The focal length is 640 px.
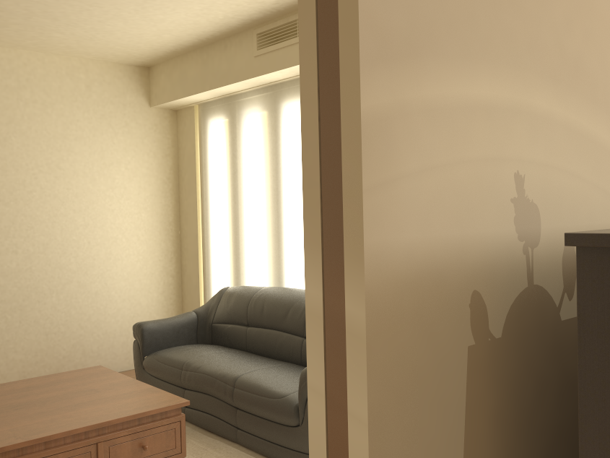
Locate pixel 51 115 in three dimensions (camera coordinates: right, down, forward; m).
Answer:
(-2.30, -1.02, 5.76)

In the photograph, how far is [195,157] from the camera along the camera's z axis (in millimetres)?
6379

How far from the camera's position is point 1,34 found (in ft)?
16.7

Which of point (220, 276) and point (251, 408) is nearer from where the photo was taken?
point (251, 408)

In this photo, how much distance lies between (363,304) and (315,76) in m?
0.30

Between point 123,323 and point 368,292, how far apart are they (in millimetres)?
5829

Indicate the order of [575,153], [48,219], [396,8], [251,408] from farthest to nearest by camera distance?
[48,219], [251,408], [575,153], [396,8]

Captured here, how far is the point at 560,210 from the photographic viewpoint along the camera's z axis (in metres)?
1.10

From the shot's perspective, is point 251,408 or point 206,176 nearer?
point 251,408

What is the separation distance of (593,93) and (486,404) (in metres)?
0.61

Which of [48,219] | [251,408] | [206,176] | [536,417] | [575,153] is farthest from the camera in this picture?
[206,176]

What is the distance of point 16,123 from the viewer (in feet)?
18.2

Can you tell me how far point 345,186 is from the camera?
0.80 m

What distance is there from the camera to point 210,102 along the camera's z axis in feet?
20.0

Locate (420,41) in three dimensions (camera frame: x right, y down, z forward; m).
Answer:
(0.15, -0.25, 0.85)

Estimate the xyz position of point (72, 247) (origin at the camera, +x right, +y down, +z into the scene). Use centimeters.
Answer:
(-215, 17, 590)

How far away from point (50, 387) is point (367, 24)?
147 inches

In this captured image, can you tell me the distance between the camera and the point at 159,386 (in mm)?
4944

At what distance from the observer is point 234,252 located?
19.4ft

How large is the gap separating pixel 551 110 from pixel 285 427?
3.11 meters

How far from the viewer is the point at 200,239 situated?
641 cm

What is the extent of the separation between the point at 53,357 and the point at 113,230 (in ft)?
4.25

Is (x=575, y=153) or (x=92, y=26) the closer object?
(x=575, y=153)
